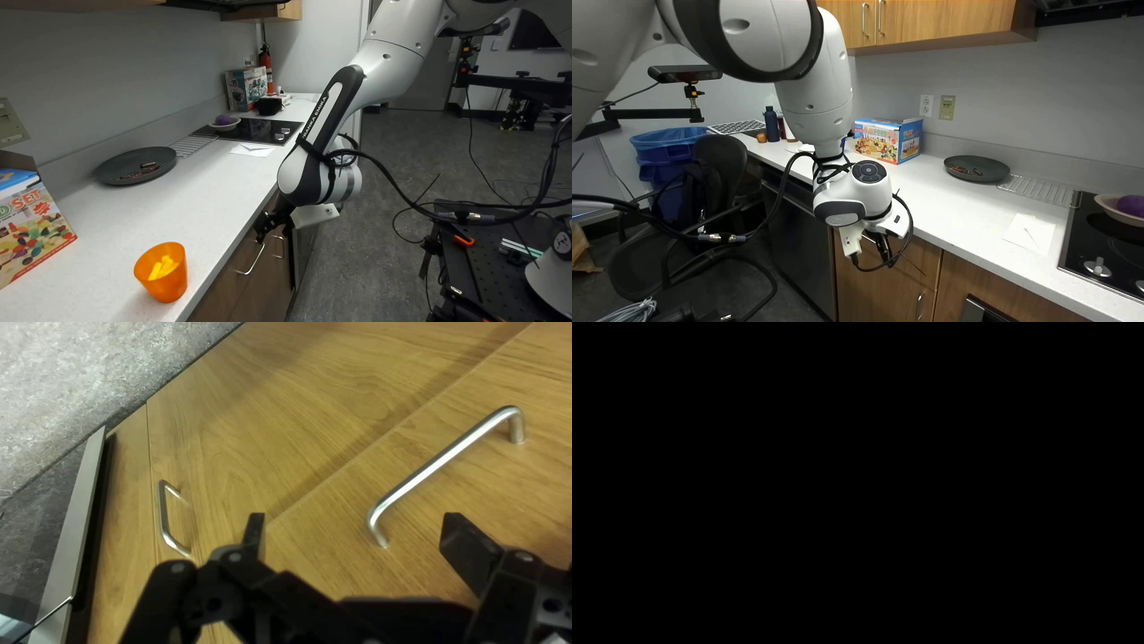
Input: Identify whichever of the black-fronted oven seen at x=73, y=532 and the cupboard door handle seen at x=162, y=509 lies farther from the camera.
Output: The black-fronted oven is farther.
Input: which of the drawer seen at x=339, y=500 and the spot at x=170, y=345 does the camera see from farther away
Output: It would be the spot at x=170, y=345.
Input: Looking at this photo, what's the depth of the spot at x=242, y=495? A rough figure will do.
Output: Estimated at 32 centimeters.
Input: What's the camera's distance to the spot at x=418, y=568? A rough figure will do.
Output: Close to 19 centimeters.
